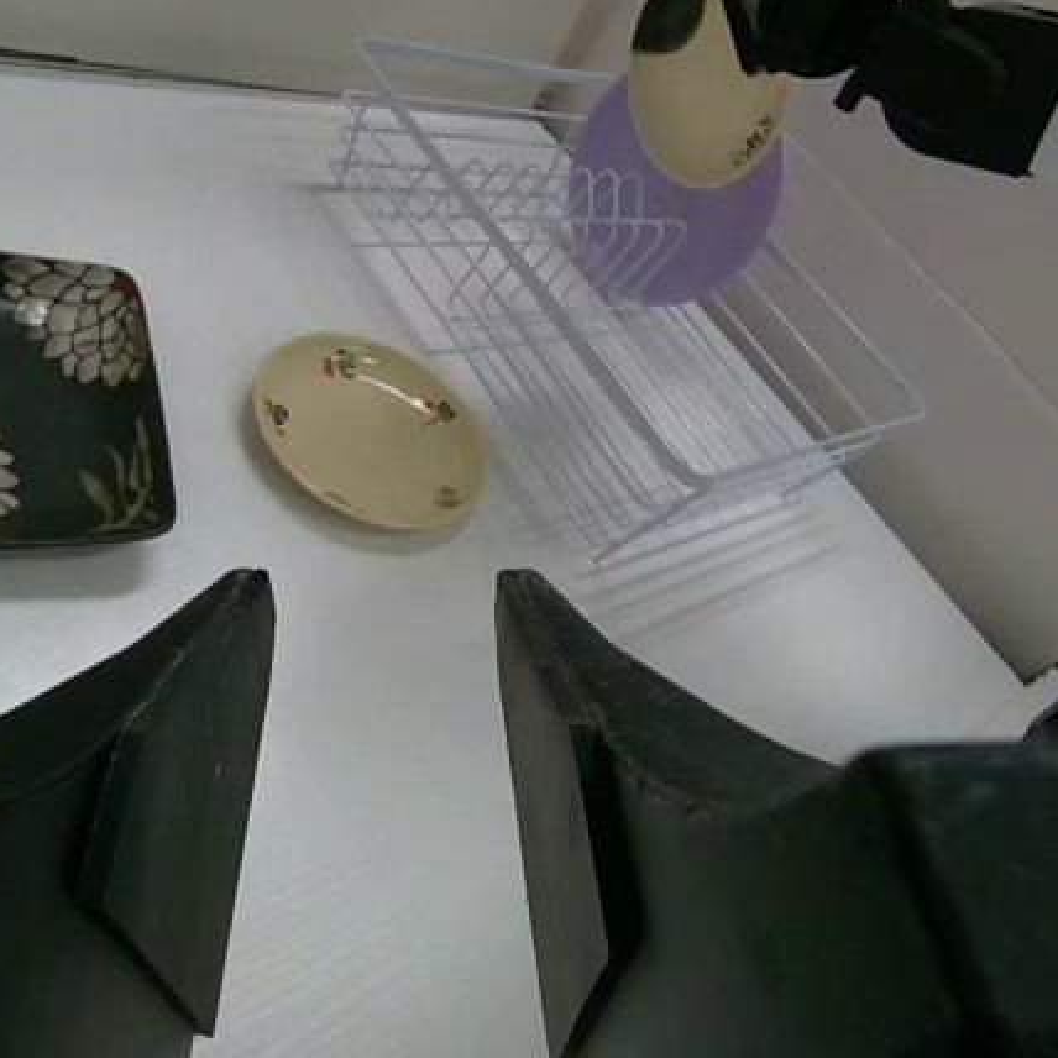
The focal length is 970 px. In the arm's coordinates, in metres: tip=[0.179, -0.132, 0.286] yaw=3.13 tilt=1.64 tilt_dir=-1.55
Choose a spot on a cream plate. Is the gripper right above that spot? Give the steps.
Cream plate: at (357, 421)
Spot straight below the gripper: (62, 1029)
Gap right in the image ≈ 0.094 m
Gap up in the image ≈ 0.342 m
Image right, in the arm's axes = (cos(yaw), sin(yaw)) = (cos(3.13), sin(3.13)) = (-1.000, 0.012)
Image up, in the arm's axes = (-sin(yaw), cos(yaw)) = (-0.012, -1.000)
Move = gap right × image right + gap up × image up = 0.094 × (-1.000, 0.012) + 0.342 × (-0.012, -1.000) = (-0.098, -0.341) m
New position = tip + move = (0.179, -0.132) + (-0.098, -0.341) = (0.081, -0.473) m
Length of the move = √((-0.098)² + (-0.341)²) = 0.355 m
Lined up (within 0.02 m)? 0.355 ≥ 0.02, so no
